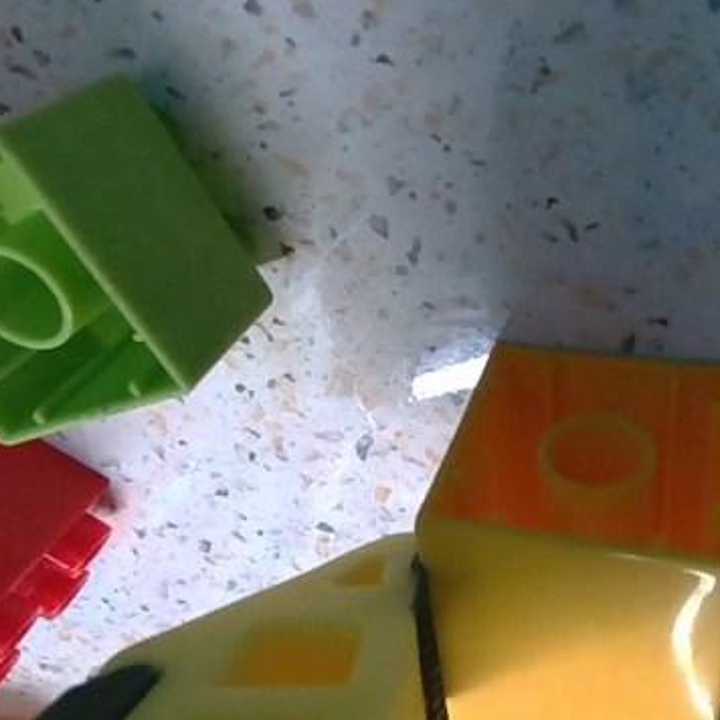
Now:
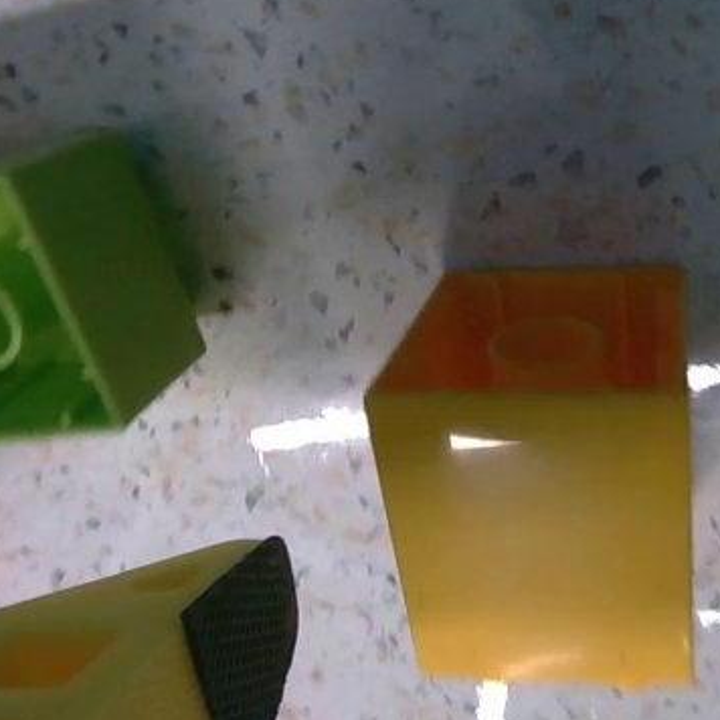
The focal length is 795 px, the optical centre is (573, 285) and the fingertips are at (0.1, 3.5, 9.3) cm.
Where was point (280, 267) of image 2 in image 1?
[329, 194]
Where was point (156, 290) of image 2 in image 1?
[207, 244]
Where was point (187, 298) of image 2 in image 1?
[244, 247]
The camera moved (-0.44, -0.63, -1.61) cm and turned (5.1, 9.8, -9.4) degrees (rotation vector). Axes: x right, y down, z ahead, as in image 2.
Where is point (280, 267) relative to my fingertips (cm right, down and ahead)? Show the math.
In image 1: (329, 194)
Lens distortion: small
Without the rotation = (329, 194) rotated by (-5.1, -9.8, 9.4) degrees = (188, 209)
Parallax in x = 188 − 280 = -92 px
Pixels from centre = 188 − 573 = -385 px
Depth = (focal length × move right − pixels from centre × move ahead) / parallax = (795 × (-0.44) − (-385) × (-1.61)) / (-92) = (-349.8 − 619.85) / (-92) = -969.65 / (-92) = 10.5 cm
Right of the camera = (x − centre x) × depth / focal length = (280 − 573) × 10.5 / 795 = -3.9 cm
Down from the camera = (y − centre y) × depth / focal length = (267 − 285) × 10.5 / 795 = -0.2 cm
From the fingertips = (right, down, depth) − fingertips = (-3.9, -0.2, 10.5) − (0.1, 3.5, 9.3) = (-4.0, -3.7, 1.2) cm
If I closed now, would that point be between the fingertips? no
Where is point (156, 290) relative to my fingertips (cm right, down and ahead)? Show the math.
In image 1: (207, 244)
Lens distortion: small
Without the rotation = (207, 244) rotated by (-5.1, -9.8, 9.4) degrees = (36, 237)
Parallax in x = 36 − 156 = -120 px
Pixels from centre = 36 − 573 = -537 px
Depth = (focal length × move right − pixels from centre × move ahead) / parallax = (795 × (-0.44) − (-537) × (-1.61)) / (-120) = (-349.8 − 864.57) / (-120) = -1214.37 / (-120) = 10.1 cm
Right of the camera = (x − centre x) × depth / focal length = (156 − 573) × 10.1 / 795 = -5.3 cm
Down from the camera = (y − centre y) × depth / focal length = (290 − 285) × 10.1 / 795 = 0.1 cm
From the fingertips = (right, down, depth) − fingertips = (-5.3, 0.1, 10.1) − (0.1, 3.5, 9.3) = (-5.4, -3.4, 0.8) cm
If I closed now, would that point be between the fingertips? no
